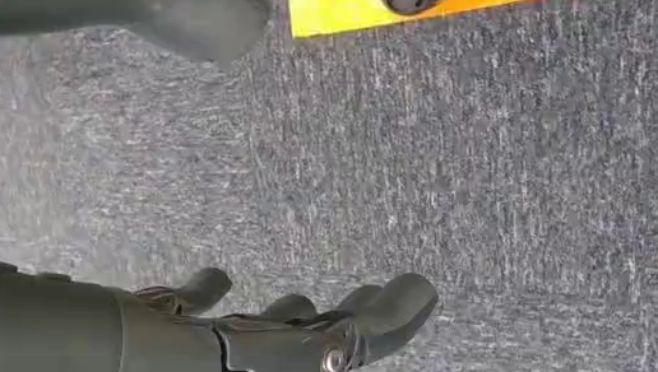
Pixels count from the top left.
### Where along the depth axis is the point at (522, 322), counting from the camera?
About 0.503 meters from the camera.

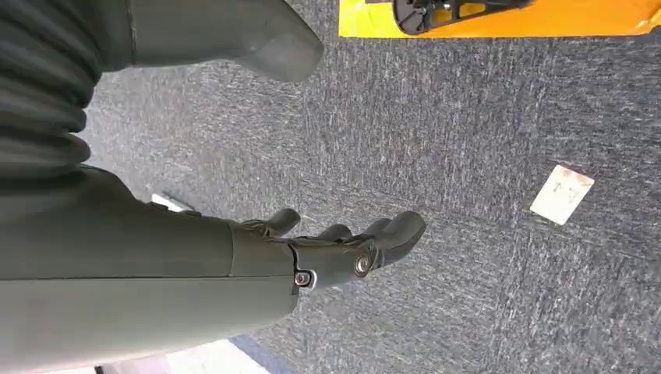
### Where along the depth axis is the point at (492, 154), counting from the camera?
About 0.463 meters from the camera.

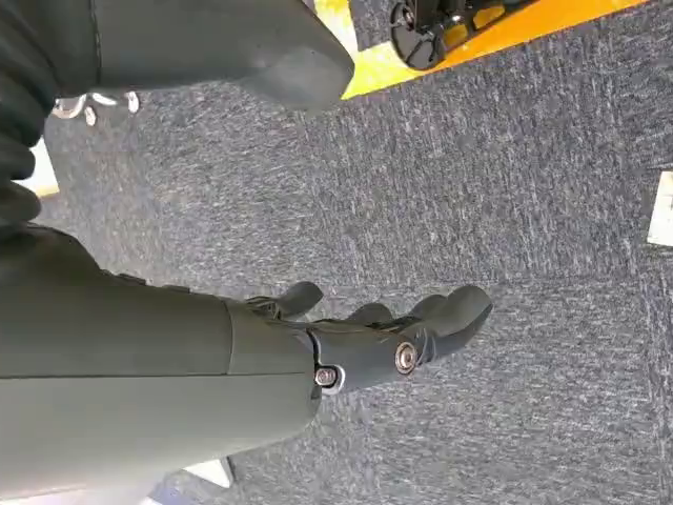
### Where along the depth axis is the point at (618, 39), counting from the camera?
About 0.413 meters from the camera.

